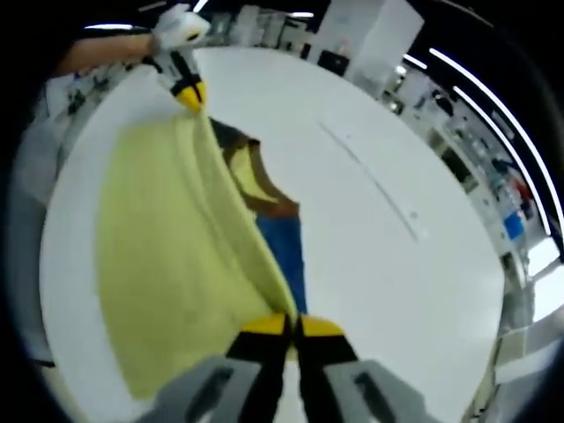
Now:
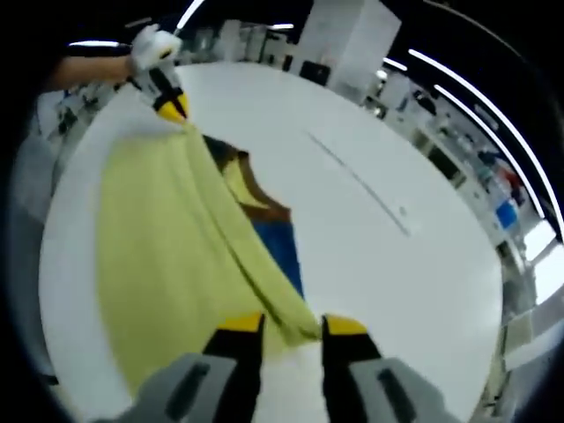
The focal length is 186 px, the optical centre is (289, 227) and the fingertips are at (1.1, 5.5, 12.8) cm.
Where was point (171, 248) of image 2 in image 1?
[172, 240]
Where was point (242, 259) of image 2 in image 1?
[244, 257]
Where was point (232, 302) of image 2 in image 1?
[234, 303]
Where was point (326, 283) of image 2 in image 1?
[329, 285]
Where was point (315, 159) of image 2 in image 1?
[328, 152]
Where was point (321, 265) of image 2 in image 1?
[326, 266]
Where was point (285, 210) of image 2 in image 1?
[294, 205]
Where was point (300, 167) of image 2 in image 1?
[313, 160]
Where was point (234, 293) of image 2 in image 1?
[236, 292]
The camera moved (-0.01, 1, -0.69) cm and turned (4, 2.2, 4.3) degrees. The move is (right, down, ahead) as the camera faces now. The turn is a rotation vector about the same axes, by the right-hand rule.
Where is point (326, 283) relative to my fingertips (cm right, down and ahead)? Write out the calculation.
Same point in image 1: (329, 285)
Lens distortion: small
With the camera's turn undone = (329, 285) rotated by (-4, -2.2, -4.3) degrees = (327, 296)
Shift in y = 296 - 283 = 13 px
Pixels from centre = 296 - 227 = 69 px
Depth = (focal length × move down - pixels from centre × move ahead) / shift = (186 × 1 - 69 × (-0.69)) / 13 = (186 - (-47.61)) / 13 = 233.61 / 13 = 18.0 cm
Right of the camera ≈ 3.8 cm
Down from the camera ≈ 5.6 cm
From the fingertips = (right, down, depth) - fingertips = (3.8, 5.6, 18.0) - (1.1, 5.5, 12.8) = (2.7, 0.1, 5.2) cm
Between the fingers? no
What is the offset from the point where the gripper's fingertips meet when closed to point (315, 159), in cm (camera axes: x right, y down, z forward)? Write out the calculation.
Same point in image 1: (328, 152)
Lens distortion: small
With the camera's turn undone = (328, 152) rotated by (-4, -2.2, -4.3) degrees = (315, 165)
Shift in y = 165 - 159 = 6 px, too small to triangulate
Depth ≈ 30.9 cm
Right of the camera ≈ 4.7 cm
Down from the camera ≈ -12.2 cm
From the fingertips = (right, down, depth) - fingertips = (4.7, -12.2, 30.9) - (1.1, 5.5, 12.8) = (3.6, -17.7, 18.1) cm
Between the fingers? no
